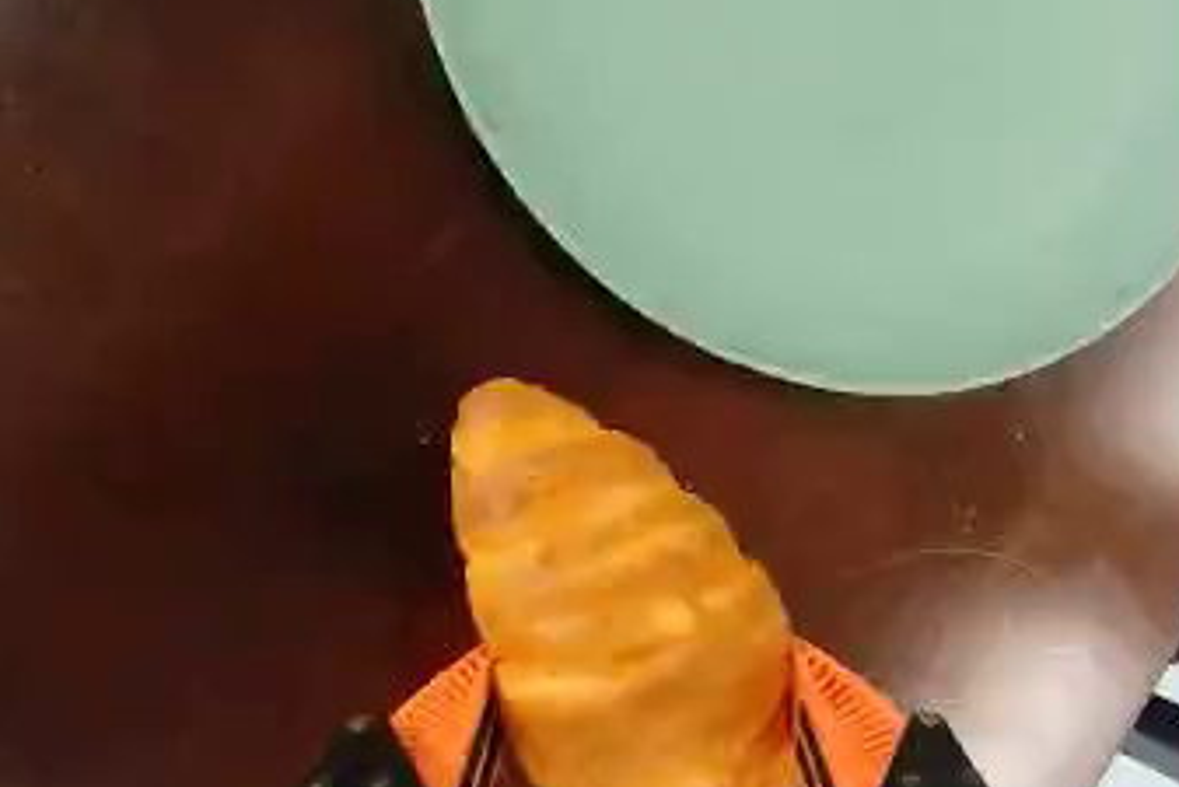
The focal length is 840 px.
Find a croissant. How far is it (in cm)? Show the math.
Position in the image: (638, 634)
Opposite edges: (501, 705), (786, 619)
Size in pixels = sqrt((786 - 501)^2 + (705 - 619)^2) = 298 px
Actual size: about 6.2 cm
Distance = focal length * actual size / size in pixels = 840 * 6.2 / 298 = 17.5 cm
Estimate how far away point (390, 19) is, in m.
0.22
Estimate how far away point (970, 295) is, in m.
0.24
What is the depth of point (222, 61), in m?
0.21
